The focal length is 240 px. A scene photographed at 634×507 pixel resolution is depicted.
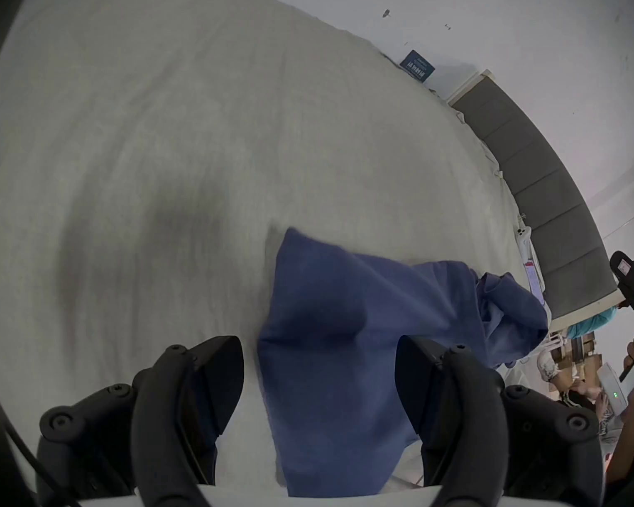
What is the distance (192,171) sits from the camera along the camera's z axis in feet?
0.449

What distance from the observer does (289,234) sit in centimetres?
15.7

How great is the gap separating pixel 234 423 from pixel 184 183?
5.70 inches

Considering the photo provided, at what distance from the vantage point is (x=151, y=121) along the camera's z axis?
12.8 cm

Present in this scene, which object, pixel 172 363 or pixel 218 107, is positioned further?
pixel 218 107

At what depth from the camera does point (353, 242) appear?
0.638ft

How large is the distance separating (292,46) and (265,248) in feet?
1.233

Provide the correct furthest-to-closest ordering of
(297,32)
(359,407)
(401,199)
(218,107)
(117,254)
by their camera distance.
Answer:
(297,32) → (401,199) → (218,107) → (359,407) → (117,254)

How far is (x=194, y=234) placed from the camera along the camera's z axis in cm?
12.6

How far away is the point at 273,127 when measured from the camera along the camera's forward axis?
0.631ft

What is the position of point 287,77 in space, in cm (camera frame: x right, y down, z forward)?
(-3.8, -22.0, 23.9)

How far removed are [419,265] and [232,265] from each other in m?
0.181

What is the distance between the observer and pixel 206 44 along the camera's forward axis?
0.187m

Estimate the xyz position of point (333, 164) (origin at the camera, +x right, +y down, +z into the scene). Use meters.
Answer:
(0.016, -0.086, 0.217)

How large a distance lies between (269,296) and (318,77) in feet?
1.038

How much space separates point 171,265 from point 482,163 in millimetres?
898

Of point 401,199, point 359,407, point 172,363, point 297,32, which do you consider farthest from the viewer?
point 297,32

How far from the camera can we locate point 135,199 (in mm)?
110

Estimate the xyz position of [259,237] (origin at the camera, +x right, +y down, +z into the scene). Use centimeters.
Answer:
(-3.7, -1.0, 14.9)

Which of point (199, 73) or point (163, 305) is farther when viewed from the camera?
point (199, 73)

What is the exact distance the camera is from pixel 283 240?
0.156 metres

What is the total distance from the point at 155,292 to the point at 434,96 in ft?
3.819

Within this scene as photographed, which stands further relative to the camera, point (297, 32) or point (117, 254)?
point (297, 32)
